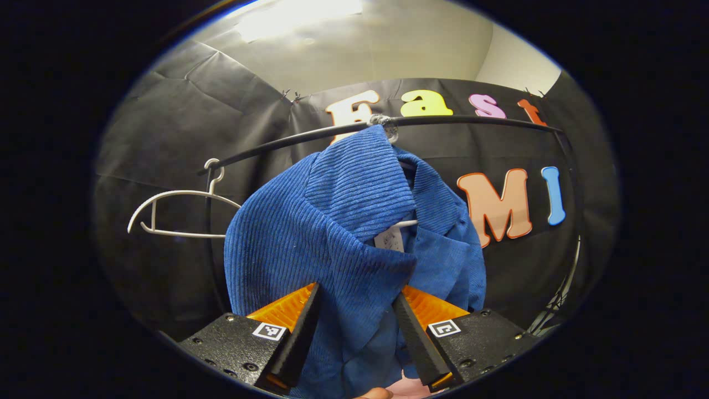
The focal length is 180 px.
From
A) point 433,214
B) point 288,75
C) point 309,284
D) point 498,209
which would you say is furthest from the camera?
point 288,75

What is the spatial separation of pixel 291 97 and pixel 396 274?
44.31 inches

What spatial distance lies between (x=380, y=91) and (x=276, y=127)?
0.530m

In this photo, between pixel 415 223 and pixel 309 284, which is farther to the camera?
pixel 415 223

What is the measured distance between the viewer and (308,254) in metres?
0.123

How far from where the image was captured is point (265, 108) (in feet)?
2.025

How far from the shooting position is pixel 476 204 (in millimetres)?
466

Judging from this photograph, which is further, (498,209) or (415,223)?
(498,209)

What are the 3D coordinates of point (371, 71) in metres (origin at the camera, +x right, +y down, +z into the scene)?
(0.191, -1.585, 1.377)

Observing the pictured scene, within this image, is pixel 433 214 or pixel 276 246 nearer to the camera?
pixel 276 246

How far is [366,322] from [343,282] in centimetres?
4.6

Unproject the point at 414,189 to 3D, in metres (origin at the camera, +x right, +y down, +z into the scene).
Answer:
(0.079, -0.020, 0.220)

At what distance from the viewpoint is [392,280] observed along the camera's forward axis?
113 millimetres

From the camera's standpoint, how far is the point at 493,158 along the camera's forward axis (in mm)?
475

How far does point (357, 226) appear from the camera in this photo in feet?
0.372

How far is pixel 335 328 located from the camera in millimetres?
117

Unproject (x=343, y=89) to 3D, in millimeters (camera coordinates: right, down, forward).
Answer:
(-58, -685, 764)

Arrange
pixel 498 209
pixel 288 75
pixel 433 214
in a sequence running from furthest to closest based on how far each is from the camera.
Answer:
pixel 288 75
pixel 498 209
pixel 433 214

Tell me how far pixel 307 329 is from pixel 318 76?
2148 millimetres

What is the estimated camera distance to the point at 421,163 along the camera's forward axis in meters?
0.219

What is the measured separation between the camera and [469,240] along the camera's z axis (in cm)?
25.9

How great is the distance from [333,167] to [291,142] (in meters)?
0.170

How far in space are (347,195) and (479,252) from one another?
30.0cm
